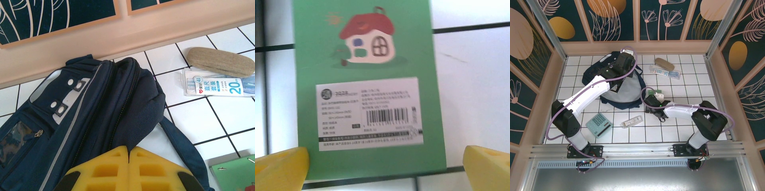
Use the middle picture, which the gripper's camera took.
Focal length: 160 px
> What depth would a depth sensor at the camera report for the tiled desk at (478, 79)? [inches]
4.5
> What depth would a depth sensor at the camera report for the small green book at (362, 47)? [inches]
4.0
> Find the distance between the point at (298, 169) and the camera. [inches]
3.3
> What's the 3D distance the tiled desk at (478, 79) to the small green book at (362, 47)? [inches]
3.4
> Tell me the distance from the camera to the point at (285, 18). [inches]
4.6
